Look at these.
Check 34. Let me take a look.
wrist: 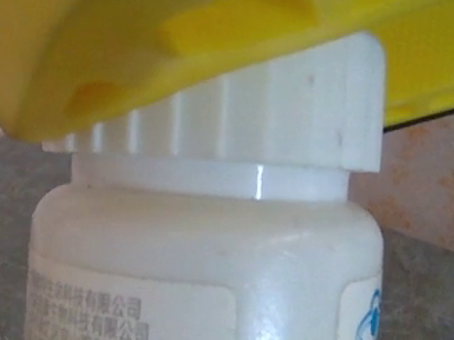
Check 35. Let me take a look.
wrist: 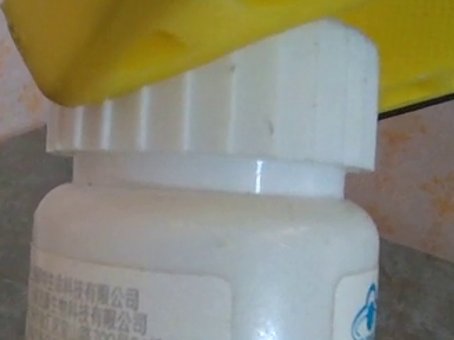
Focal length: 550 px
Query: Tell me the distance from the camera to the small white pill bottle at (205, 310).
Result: around 5.5cm
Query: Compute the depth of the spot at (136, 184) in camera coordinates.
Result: around 6.1cm
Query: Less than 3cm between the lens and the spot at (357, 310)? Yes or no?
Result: no
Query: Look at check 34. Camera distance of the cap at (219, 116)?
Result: around 5.4cm
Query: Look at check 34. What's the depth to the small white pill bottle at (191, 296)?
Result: around 5.2cm
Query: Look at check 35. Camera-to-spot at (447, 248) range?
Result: around 62.2cm
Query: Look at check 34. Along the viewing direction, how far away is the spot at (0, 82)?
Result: around 5.4cm
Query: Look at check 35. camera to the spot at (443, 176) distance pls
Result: around 60.0cm
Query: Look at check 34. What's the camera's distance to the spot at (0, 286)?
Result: around 37.4cm
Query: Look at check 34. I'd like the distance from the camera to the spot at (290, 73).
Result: around 5.5cm
